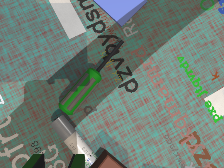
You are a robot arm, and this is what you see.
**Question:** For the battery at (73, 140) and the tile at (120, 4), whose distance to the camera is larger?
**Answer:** The tile

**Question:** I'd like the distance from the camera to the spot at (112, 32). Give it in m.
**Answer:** 0.266 m

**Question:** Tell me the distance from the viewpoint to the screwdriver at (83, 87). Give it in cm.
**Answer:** 22.8 cm

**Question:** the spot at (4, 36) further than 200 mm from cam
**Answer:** Yes

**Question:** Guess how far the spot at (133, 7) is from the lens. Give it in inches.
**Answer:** 10.7 in

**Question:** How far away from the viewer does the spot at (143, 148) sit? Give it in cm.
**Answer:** 24.6 cm

